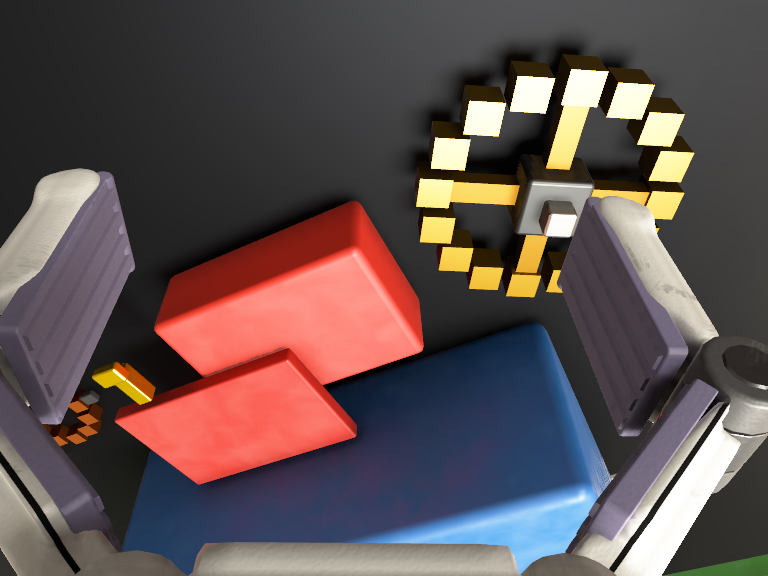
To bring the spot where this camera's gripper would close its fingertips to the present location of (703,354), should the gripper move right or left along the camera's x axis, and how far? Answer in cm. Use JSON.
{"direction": "right", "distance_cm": 5.7}

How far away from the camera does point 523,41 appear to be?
489 mm

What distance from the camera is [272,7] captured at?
467 millimetres

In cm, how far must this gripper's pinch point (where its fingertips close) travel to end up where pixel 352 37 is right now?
39.3

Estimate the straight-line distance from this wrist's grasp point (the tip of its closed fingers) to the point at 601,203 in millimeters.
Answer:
52

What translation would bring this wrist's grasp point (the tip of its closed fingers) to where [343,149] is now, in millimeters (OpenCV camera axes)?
(-29, -110, 414)

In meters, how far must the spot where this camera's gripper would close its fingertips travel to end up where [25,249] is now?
0.06

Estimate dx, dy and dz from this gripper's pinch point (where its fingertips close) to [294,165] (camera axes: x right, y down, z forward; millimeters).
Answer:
(-74, -97, 423)

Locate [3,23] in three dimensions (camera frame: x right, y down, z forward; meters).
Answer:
(-0.288, -0.200, 0.470)

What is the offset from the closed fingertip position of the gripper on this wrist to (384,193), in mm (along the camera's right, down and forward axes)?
(7, -76, 446)

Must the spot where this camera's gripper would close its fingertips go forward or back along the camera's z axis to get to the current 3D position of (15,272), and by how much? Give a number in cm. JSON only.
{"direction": "back", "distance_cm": 3.7}

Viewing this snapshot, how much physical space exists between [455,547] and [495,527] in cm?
54.8

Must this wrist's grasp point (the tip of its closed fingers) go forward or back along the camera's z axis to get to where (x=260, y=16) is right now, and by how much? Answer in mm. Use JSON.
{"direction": "forward", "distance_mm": 336}

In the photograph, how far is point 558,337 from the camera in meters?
0.72

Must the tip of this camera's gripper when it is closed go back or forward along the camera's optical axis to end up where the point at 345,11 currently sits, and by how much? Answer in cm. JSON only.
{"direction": "forward", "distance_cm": 33.5}

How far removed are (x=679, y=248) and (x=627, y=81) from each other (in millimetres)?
237

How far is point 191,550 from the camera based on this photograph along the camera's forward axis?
684mm

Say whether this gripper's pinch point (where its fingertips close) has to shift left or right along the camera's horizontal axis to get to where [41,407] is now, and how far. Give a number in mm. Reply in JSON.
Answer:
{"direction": "left", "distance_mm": 50}

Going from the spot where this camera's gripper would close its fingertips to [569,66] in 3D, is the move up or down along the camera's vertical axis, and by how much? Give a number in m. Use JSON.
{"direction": "up", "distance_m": 0.151}

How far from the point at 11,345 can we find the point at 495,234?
21.80 inches
